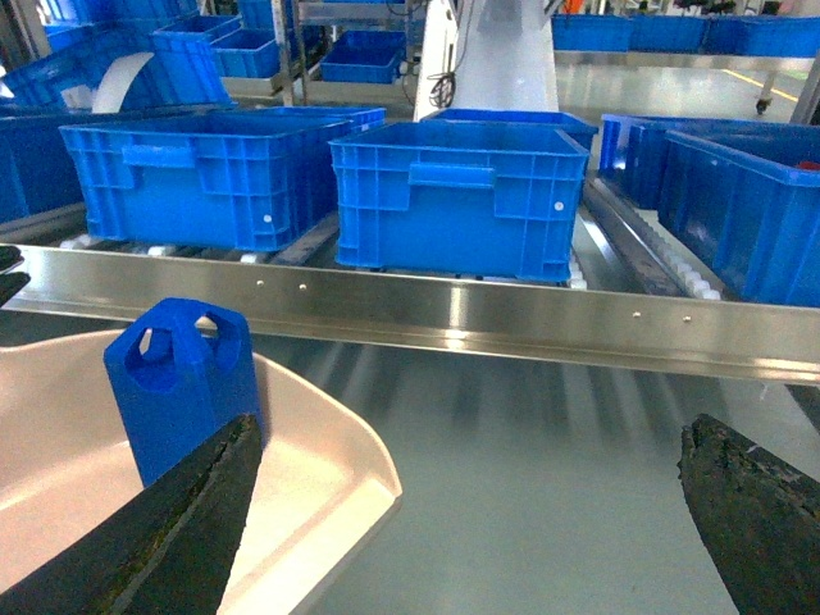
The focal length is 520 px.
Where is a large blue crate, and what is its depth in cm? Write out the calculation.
Pixel: (456, 197)
Opposite edges: (339, 187), (576, 205)
Size in pixels = sqrt((576 - 339)^2 + (205 - 187)^2) = 238 px
True size: about 29.5 cm
Depth = focal length * true size / size in pixels = 520 * 29.5 / 238 = 64.5 cm
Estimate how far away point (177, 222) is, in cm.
72.8
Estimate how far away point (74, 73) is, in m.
1.091
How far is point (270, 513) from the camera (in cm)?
22.9
